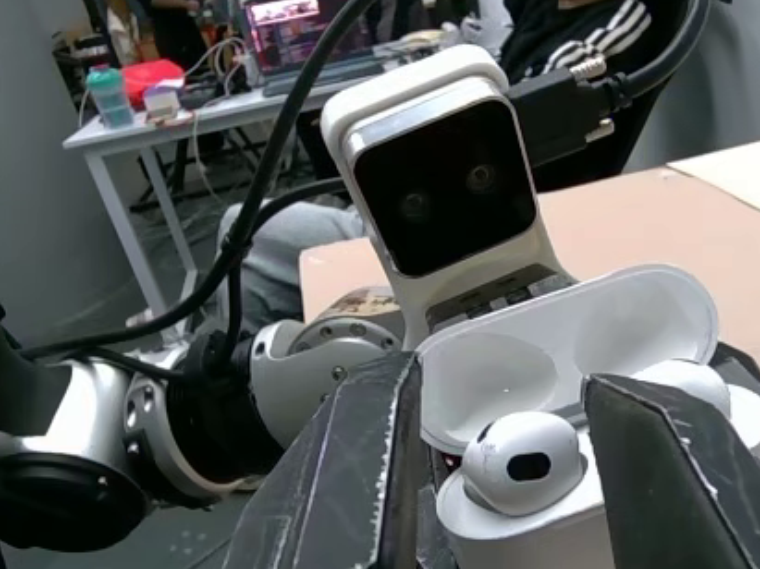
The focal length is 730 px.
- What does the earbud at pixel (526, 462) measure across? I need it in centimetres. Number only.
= 2.0
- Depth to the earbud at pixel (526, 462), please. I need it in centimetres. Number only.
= 12.1
